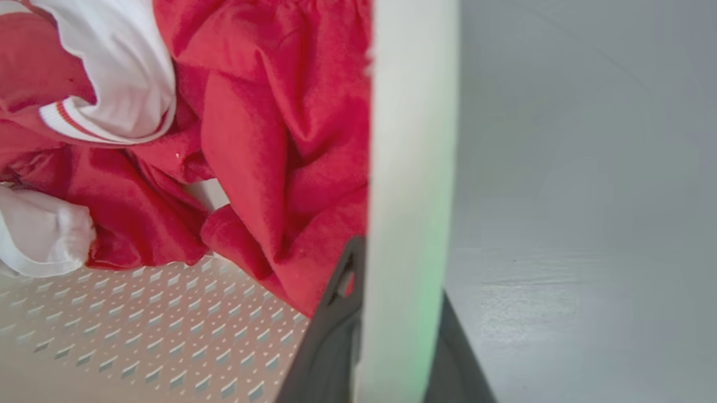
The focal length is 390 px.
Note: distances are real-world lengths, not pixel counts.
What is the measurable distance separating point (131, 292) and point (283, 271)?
10.6 centimetres

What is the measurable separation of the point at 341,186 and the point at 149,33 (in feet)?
0.412

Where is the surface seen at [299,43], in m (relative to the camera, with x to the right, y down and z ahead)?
(-0.027, -0.072, 0.185)

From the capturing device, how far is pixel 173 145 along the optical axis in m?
0.227

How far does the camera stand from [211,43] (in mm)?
188

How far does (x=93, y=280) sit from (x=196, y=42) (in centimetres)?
15.4

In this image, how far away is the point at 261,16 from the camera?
187 millimetres

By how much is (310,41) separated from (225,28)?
0.127ft

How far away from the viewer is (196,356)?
19.7 cm

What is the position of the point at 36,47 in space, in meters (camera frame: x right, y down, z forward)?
(-0.165, -0.079, 0.206)

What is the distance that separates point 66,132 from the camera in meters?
0.210

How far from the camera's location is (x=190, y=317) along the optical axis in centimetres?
21.9

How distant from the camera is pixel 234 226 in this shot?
0.219 m

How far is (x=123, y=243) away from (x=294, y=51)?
160 mm

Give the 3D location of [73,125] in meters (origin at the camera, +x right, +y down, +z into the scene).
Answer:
(-0.147, -0.039, 0.206)

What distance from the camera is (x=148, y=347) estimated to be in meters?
0.202

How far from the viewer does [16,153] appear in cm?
23.1

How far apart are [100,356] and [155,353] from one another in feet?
0.086
